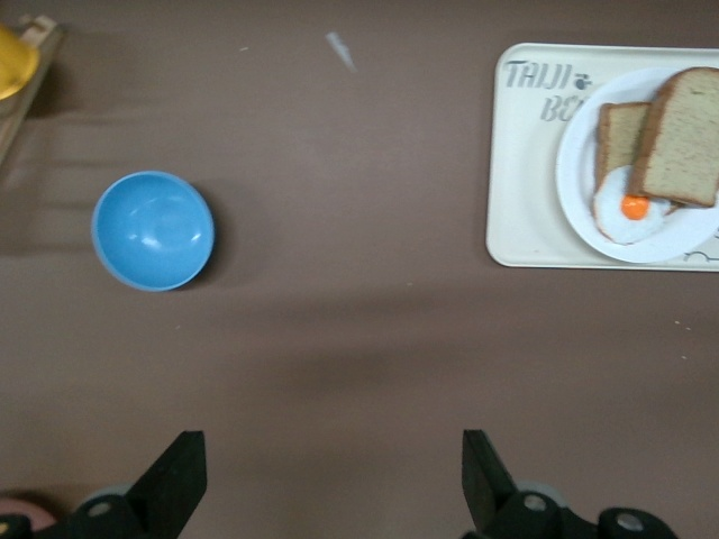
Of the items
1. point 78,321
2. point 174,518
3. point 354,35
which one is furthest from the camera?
point 78,321

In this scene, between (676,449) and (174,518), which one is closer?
(174,518)

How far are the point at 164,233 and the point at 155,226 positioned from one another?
13 mm

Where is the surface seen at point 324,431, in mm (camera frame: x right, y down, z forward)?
(-51, 208, 573)

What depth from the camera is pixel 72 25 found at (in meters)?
0.512

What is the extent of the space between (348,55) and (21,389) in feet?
1.958

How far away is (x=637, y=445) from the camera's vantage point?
0.573 m

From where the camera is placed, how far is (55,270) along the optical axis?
1.791 feet

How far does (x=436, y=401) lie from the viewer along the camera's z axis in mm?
569

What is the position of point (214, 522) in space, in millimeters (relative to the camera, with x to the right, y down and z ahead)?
(-203, 338, 587)

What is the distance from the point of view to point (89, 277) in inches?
21.55

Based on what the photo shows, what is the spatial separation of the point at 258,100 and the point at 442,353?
0.388 meters

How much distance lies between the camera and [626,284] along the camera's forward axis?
55.6cm

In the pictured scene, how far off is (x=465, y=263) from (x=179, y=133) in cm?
38.8

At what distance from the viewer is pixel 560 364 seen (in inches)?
22.18

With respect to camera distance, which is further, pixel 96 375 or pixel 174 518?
pixel 96 375

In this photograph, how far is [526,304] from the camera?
557mm

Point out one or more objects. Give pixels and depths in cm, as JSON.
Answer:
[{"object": "plate", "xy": [675, 241], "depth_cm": 53.1}]
